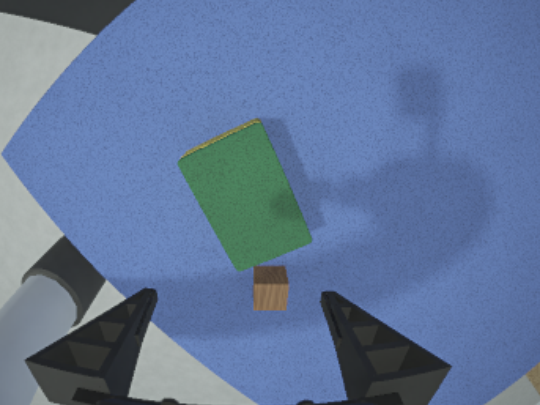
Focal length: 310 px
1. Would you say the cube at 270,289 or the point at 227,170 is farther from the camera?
the cube at 270,289
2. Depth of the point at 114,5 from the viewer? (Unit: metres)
0.671 m
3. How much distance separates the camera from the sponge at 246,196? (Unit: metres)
0.236 m
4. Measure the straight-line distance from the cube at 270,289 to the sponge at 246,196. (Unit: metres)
0.096 m
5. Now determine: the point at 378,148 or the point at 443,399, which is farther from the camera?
the point at 443,399
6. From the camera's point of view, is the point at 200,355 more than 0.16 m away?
yes
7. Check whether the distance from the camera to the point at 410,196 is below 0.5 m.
yes
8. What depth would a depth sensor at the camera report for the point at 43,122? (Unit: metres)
0.233 m
